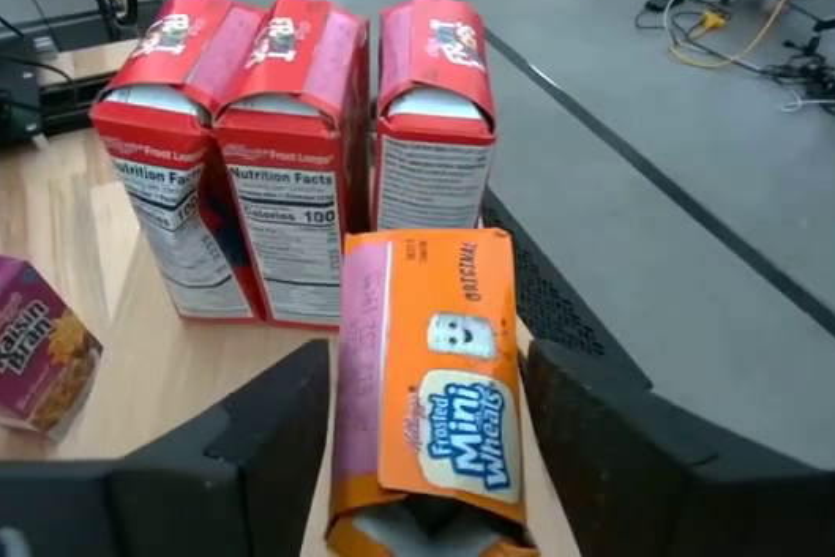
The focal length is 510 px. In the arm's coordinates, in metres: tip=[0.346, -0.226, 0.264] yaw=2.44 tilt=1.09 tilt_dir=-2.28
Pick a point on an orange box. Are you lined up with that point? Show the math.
Orange box: pixel (423, 376)
Where the gripper would land if it went straight down: (432, 361)
Gap right in the image ≈ -0.004 m
Gap up in the image ≈ -0.010 m
Image right, in the arm's axes = (cos(yaw), sin(yaw)) = (cos(2.44), sin(2.44)) = (-0.764, 0.645)
Image up, in the arm's axes = (-sin(yaw), cos(yaw)) = (-0.645, -0.764)
Move = gap right * image right + gap up * image up = -0.004 * (-0.764, 0.645) + (-0.010) * (-0.645, -0.764) = (0.010, 0.005) m
New position = tip + move = (0.346, -0.226) + (0.010, 0.005) = (0.356, -0.221) m
Length of the move = sqrt(0.010^2 + 0.005^2) = 0.011 m
Lined up (within 0.02 m)? 0.011 < 0.02, so yes
